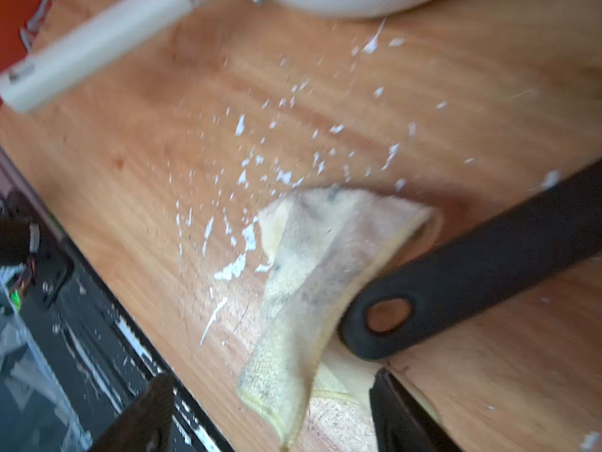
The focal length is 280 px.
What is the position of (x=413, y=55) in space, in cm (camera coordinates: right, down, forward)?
(9.4, -13.5, 25.1)

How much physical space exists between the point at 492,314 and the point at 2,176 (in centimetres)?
67.8

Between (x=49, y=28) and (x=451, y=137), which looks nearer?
(x=451, y=137)

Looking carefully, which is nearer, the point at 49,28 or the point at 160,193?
the point at 160,193

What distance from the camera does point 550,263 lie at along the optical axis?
0.115 m

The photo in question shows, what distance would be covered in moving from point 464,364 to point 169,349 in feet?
0.840

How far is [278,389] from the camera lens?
0.454 ft

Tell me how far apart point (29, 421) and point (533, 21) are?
631mm

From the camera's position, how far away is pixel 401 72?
0.825ft

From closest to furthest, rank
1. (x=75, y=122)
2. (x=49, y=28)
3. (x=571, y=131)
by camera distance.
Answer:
(x=571, y=131) < (x=75, y=122) < (x=49, y=28)

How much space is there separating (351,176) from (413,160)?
1.94 inches

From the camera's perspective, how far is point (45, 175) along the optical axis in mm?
385

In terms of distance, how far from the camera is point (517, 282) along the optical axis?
11.7cm

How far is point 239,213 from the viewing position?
277 mm

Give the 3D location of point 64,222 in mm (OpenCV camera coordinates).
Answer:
(-325, -5, 356)

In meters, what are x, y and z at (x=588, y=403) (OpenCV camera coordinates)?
(0.168, 0.098, 0.185)

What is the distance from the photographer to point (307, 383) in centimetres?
13.3

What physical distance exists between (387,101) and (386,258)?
0.158 meters

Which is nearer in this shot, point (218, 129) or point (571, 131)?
point (571, 131)

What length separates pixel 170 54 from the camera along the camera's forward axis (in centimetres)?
34.3

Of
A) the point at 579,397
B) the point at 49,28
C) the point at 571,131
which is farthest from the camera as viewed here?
the point at 49,28

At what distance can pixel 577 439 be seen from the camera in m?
0.184

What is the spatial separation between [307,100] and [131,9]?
0.165m
